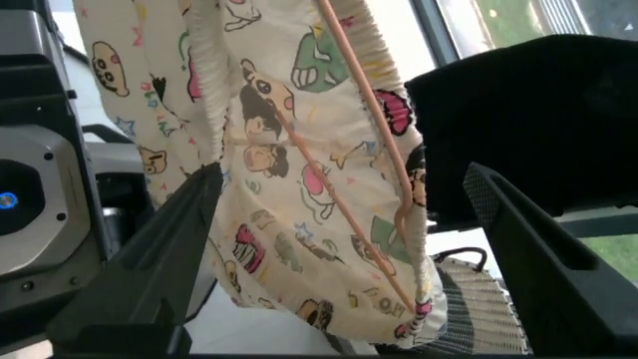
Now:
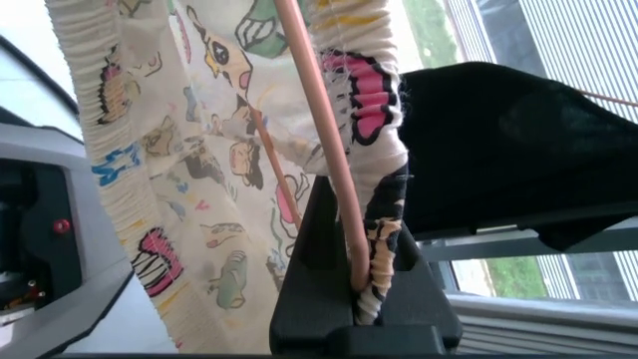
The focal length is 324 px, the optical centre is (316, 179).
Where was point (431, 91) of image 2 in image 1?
[501, 70]
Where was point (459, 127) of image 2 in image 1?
[536, 104]
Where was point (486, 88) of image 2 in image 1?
[567, 59]
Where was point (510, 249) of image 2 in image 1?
[608, 226]
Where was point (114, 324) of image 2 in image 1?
[211, 307]
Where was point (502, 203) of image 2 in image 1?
[593, 181]
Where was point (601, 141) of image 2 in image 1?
out of view
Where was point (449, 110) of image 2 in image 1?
[523, 87]
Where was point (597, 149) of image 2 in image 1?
out of view
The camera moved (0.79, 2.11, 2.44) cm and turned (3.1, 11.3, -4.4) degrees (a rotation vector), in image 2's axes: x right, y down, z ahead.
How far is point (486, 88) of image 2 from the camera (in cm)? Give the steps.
Same point in image 1: (567, 59)
Lens distortion: small
With the camera's turn undone = (567, 59) rotated by (-3.1, -11.3, 4.4) degrees = (481, 106)
Parallax in y = 106 - 88 = 18 px
Pixels from centre = 106 - 179 = -73 px
Depth = (focal length × move down - pixels from centre × move ahead) / parallax = (324 × 2.11 - (-73) × 2.44) / 18 = (683.64 - (-178.12)) / 18 = 861.76 / 18 = 47.9 cm
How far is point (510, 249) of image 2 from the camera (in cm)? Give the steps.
Same point in image 1: (608, 226)
Lens distortion: small
With the camera's turn undone = (608, 226) rotated by (-3.1, -11.3, 4.4) degrees = (507, 254)
Parallax in y = 254 - 249 = 5 px, too small to triangulate
Estimated depth ≈ 120.9 cm
